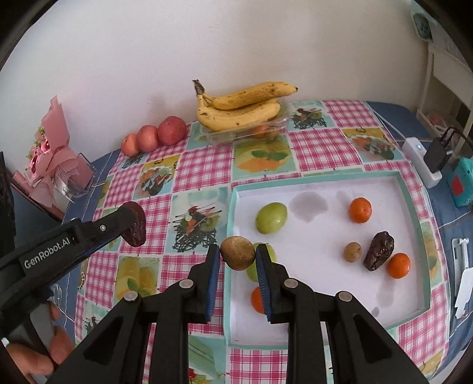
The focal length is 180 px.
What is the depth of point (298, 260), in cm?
22.0
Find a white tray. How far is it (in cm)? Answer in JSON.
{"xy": [309, 250], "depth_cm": 22.2}
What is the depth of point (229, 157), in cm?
34.6
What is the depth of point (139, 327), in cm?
5.1
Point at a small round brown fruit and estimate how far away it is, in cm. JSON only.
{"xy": [237, 251], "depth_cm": 11.1}
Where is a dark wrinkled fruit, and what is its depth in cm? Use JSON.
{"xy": [381, 247], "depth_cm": 16.6}
